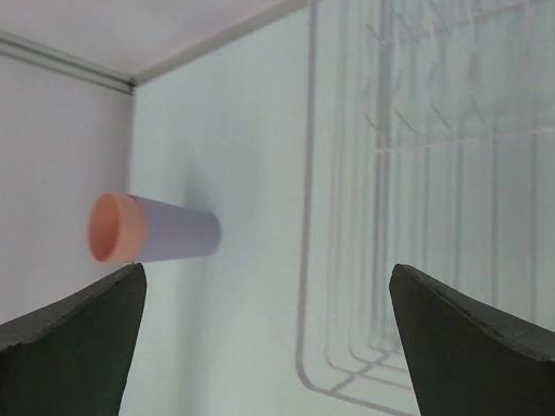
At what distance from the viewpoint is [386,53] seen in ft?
1.474

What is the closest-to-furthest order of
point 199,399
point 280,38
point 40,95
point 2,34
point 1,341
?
point 1,341
point 280,38
point 199,399
point 2,34
point 40,95

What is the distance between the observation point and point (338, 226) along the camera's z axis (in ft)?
1.534

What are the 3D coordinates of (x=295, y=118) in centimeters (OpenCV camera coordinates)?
(2.2, -10.8, 52.4)

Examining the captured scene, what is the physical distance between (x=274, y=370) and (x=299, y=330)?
70mm

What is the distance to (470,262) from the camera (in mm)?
371

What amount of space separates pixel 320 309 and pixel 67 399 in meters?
0.397

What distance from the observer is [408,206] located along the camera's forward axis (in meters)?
0.414

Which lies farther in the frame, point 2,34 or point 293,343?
point 2,34

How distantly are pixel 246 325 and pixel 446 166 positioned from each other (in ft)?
1.027

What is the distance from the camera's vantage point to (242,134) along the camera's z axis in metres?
0.587

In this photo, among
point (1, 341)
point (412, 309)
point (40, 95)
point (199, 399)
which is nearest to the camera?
point (1, 341)

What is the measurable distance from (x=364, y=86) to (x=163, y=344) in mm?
487

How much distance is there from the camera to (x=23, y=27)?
66.1cm

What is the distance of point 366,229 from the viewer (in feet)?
1.455

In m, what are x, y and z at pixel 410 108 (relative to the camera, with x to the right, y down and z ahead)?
(0.131, -0.098, 0.425)

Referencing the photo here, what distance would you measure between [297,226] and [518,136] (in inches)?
9.70

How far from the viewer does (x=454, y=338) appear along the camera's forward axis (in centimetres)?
9.7

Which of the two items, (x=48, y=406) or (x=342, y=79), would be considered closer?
(x=48, y=406)

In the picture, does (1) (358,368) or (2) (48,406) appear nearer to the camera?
(2) (48,406)

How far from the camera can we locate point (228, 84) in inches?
24.30

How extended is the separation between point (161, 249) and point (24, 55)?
1.493 feet

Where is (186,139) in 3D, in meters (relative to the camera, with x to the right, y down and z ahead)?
(-0.144, -0.107, 0.673)
